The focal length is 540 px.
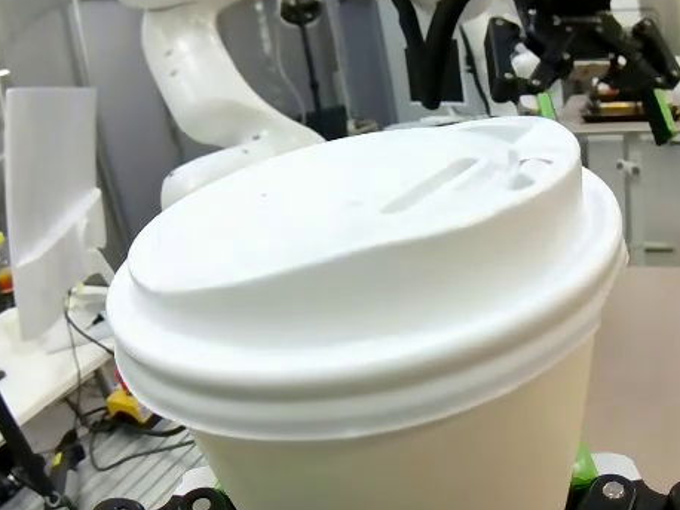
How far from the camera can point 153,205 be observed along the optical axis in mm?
3536

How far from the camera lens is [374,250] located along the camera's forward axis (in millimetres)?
62

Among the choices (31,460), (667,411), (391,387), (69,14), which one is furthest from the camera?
(69,14)

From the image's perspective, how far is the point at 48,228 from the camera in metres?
0.83

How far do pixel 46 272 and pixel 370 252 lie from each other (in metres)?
0.83

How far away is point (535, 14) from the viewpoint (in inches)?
13.95

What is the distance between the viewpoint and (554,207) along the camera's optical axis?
0.07 meters

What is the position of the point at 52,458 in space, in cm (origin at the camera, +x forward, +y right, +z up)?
(74.8, -47.0, -32.2)

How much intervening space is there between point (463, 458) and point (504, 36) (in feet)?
1.19

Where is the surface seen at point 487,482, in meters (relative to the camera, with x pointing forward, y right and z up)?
(0.074, 0.022, -0.034)

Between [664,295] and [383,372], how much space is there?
70.0 cm

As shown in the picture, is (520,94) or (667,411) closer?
(520,94)

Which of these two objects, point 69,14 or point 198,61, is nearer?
point 198,61

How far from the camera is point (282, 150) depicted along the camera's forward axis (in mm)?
711

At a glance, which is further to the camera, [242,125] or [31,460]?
[242,125]

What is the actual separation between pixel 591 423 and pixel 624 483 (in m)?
0.40

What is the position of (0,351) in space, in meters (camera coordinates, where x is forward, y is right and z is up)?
(0.980, -0.724, -0.196)

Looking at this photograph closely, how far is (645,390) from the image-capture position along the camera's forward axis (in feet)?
1.51

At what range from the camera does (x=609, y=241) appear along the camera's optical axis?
72 mm

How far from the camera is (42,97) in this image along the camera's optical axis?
29.94 inches

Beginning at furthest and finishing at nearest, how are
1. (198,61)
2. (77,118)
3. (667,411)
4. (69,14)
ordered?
(69,14), (77,118), (198,61), (667,411)

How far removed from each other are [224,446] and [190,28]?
2.396ft

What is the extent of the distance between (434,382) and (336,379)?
0.01 metres
